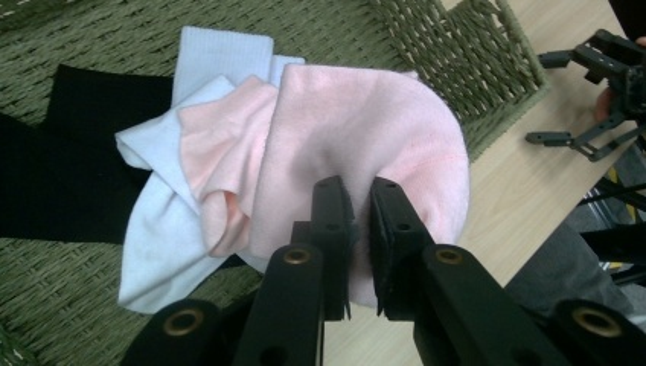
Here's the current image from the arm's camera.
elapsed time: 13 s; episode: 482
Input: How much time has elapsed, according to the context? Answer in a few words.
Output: 13 seconds
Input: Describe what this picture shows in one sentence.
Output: A black two-fingered gripper holds a piece of soft pink fabric above a green woven basket containing pale blue and black fabric items, on a light wooden table.
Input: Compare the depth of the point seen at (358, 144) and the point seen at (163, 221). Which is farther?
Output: Looks like the point seen at (163, 221).
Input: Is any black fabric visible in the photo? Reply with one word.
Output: Yes
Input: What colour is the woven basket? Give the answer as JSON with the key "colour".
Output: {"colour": "green"}
